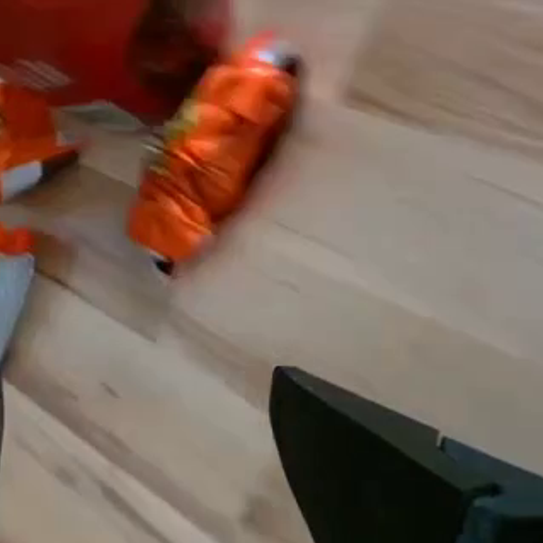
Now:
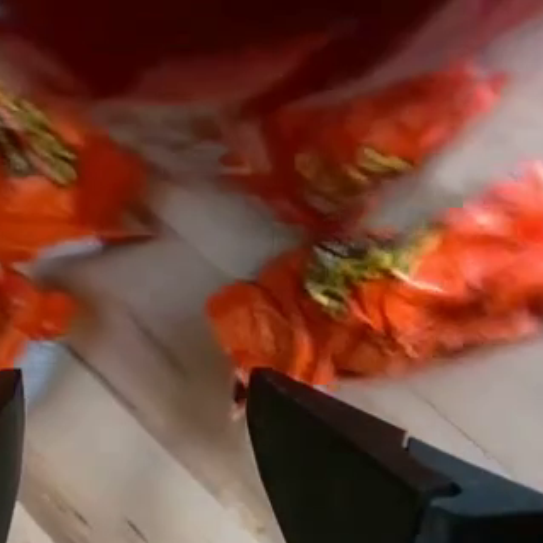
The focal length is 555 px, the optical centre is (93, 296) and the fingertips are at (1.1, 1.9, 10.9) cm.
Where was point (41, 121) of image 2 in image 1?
out of view
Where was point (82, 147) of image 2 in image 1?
[1, 100]
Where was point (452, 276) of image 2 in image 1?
[221, 113]
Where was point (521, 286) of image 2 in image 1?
[257, 98]
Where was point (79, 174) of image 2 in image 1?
[4, 118]
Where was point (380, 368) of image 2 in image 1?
[230, 204]
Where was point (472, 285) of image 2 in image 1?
[232, 111]
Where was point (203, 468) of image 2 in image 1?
[151, 330]
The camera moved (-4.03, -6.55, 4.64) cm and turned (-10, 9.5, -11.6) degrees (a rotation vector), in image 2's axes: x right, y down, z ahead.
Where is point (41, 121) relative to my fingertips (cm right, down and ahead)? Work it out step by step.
Match in image 1: out of view, so can't triangulate
Depth by eye ≈ 12.2 cm
Right of the camera = (x - centre x) · depth / focal length = (41 - 93) · 12.2 / 555 = -1.1 cm
Down from the camera = (y - centre y) · depth / focal length = (121 - 296) · 12.2 / 555 = -3.8 cm
From the fingertips = (right, down, depth) - fingertips = (-1.1, -3.8, 12.2) - (1.1, 1.9, 10.9) = (-2.2, -5.7, 1.3) cm
Between the fingers? no
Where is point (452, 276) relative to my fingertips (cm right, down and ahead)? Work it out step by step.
Match in image 1: (221, 113)
Lens distortion: small
Without the rotation = (221, 113) rotated by (10, -9.5, 11.6) degrees = (178, 28)
Parallax in x = 178 - 452 = -274 px
Pixels from centre = 178 - 93 = 85 px
Depth = (focal length · move right - pixels from centre · move ahead) / parallax = (555 · (-4.03) - 85 · 4.64) / (-274) = (-2236.65 - 394.4) / (-274) = -2631.05 / (-274) = 9.6 cm
Right of the camera = (x - centre x) · depth / focal length = (452 - 93) · 9.6 / 555 = 6.2 cm
Down from the camera = (y - centre y) · depth / focal length = (276 - 296) · 9.6 / 555 = -0.3 cm
From the fingertips = (right, down, depth) - fingertips = (6.2, -0.3, 9.6) - (1.1, 1.9, 10.9) = (5.1, -2.2, -1.3) cm
Between the fingers? no
